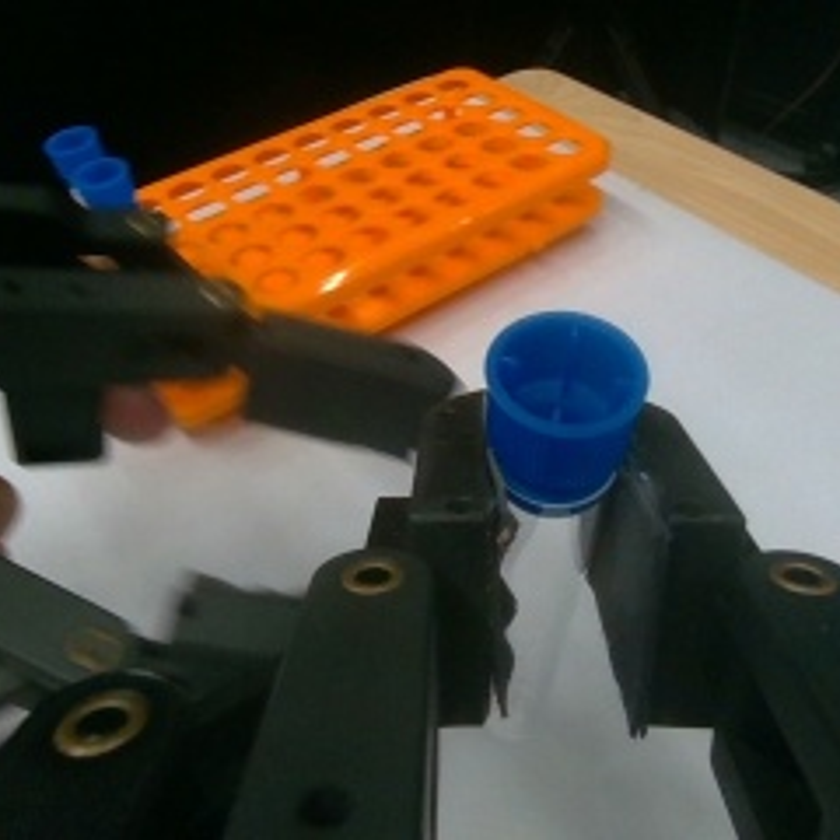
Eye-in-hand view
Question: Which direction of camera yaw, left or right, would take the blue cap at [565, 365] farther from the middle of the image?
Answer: left

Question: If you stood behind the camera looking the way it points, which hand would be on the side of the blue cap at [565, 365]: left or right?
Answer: right

